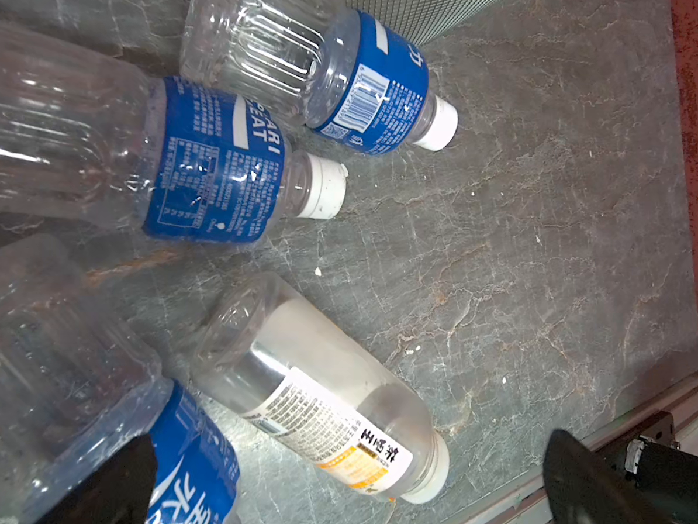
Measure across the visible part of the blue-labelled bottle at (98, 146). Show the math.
Real span: about 5.5 cm
Edge pixels: (78, 218), (123, 62)
Span in pixels = sqrt((123 - 78)^2 + (218 - 62)^2) = 162 px
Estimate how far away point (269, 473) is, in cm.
21.8
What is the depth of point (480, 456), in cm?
30.8
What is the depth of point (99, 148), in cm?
13.4
